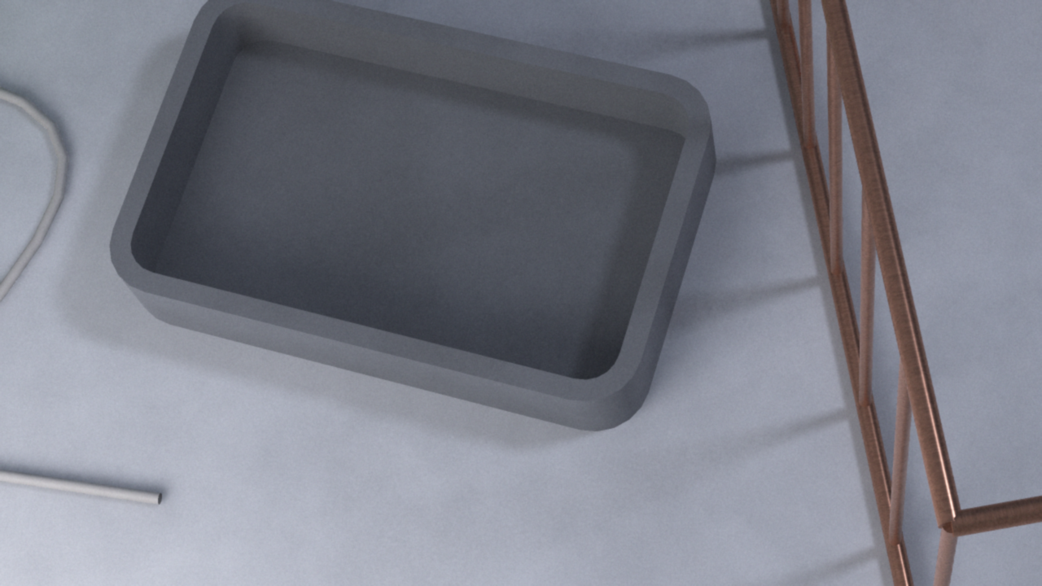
In camera coordinates, the tray at pixel column 420, row 205 has a depth of 30.5 inches.
From where the picture was taken, the point at column 526, row 108 is about 30.8 inches away.
The Euclidean distance from the tray at pixel column 420, row 205 to the point at column 565, row 164 measures 2.0 inches.
Measured from the camera, the point at column 164, row 246 is 30.8 inches away.
The distance separating the point at column 355, row 561 and the point at column 164, row 246 is roughly 5.1 inches.
The z-distance from the camera to the point at column 565, row 164 is 30.4 inches.
The point at column 355, row 561 appears at a camera distance of 29.0 inches.
